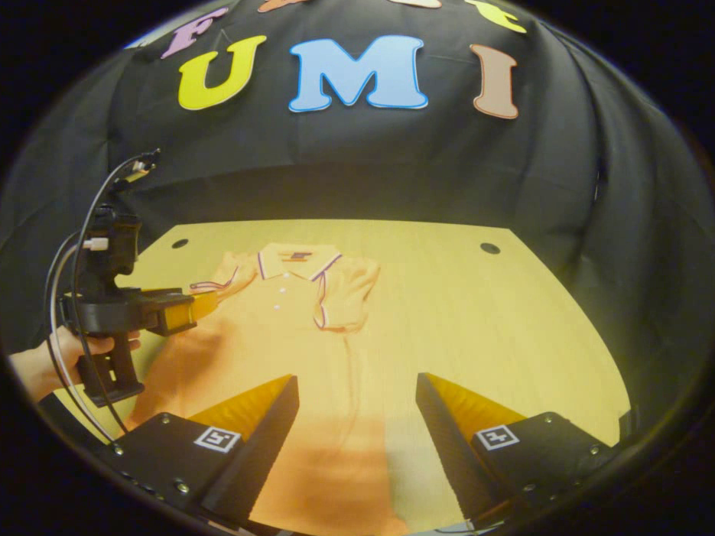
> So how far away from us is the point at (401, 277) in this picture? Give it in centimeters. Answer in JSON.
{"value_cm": 44.6}
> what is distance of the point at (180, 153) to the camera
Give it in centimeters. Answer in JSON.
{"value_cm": 53.5}
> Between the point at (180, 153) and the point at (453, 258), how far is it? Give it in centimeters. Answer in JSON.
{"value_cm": 85.9}
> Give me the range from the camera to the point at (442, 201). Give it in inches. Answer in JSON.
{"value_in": 25.0}
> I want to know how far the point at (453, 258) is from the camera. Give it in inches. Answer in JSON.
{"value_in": 19.9}
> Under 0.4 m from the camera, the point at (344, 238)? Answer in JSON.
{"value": false}
